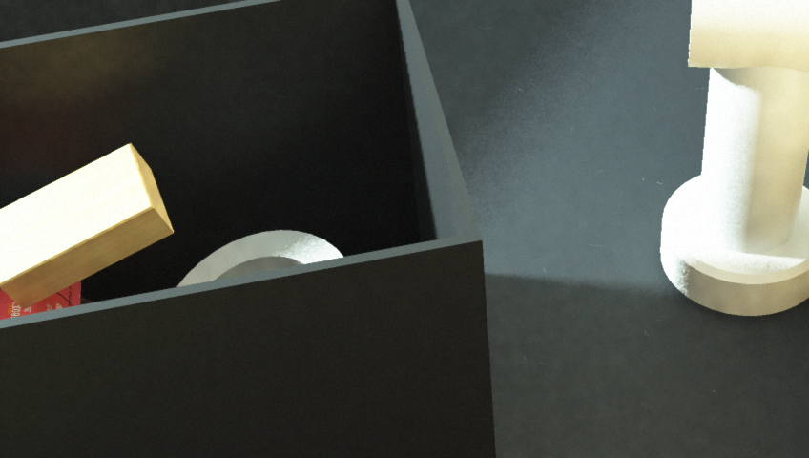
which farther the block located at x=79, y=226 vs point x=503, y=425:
point x=503, y=425
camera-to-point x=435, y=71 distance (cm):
104
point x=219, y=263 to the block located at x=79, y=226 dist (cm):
10
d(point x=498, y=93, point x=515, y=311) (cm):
21
